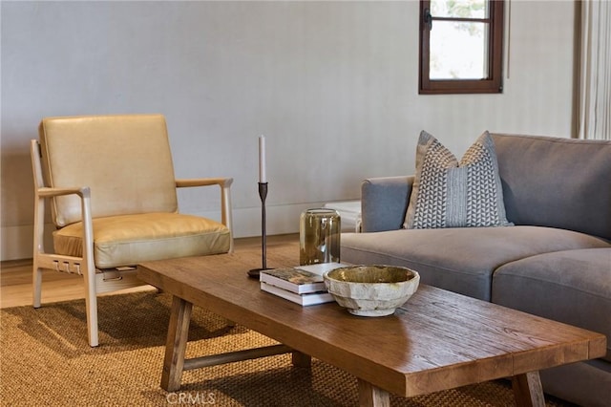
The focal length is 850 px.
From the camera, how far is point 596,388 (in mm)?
2273

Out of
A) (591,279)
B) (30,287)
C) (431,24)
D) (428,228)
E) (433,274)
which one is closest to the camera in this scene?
(591,279)

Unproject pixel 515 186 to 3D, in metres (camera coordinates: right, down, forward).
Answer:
(0.84, -0.07, 3.42)

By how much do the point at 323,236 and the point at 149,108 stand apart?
2913mm

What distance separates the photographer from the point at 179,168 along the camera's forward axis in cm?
527

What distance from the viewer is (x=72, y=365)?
2898 mm

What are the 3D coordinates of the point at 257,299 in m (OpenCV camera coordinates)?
(-0.12, 0.25, 2.20)

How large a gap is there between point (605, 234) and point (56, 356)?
6.66ft

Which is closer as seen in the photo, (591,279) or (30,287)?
(591,279)

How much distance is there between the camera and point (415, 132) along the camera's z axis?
6.15 meters

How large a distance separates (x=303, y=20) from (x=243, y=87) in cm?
61

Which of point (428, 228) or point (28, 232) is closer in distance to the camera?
point (428, 228)

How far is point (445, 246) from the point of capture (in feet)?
9.51

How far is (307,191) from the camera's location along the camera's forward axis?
5.74m

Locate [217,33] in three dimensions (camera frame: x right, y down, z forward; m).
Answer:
(-0.55, -1.05, 5.28)

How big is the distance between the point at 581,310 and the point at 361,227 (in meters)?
1.35

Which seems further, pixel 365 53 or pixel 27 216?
pixel 365 53

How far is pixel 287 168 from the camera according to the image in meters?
5.65

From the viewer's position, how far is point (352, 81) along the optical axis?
582cm

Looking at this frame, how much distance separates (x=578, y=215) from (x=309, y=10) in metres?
2.90

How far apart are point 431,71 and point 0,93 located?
304 cm

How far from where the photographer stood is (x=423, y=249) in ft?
9.58

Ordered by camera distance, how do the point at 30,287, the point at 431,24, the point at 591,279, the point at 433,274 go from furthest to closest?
1. the point at 431,24
2. the point at 30,287
3. the point at 433,274
4. the point at 591,279
